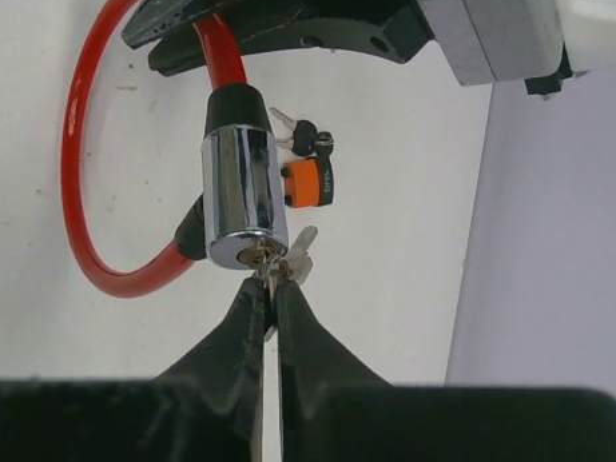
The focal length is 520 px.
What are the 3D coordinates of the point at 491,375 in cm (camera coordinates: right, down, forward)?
(22.9, 18.2, 66.4)

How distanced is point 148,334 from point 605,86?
567 millimetres

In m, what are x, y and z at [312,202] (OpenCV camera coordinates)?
(0.003, -0.026, 0.475)

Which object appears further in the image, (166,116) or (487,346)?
(487,346)

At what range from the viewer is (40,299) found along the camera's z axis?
34.8cm

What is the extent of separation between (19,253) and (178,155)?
136mm

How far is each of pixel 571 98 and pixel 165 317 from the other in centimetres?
53.6

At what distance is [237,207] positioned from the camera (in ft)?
0.49

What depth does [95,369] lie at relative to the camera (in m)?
0.38

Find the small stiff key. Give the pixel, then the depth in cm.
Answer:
(274, 269), 15.0 cm

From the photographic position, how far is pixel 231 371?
0.270ft

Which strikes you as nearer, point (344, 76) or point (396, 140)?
point (344, 76)

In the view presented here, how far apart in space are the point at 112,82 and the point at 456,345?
0.53m

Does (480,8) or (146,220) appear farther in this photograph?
(146,220)

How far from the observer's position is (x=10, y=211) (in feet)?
1.08

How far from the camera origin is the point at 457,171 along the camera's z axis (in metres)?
0.65

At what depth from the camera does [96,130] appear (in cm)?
36.3

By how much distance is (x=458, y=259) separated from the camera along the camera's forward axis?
0.67m

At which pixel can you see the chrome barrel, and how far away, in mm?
[243,192], 153 mm
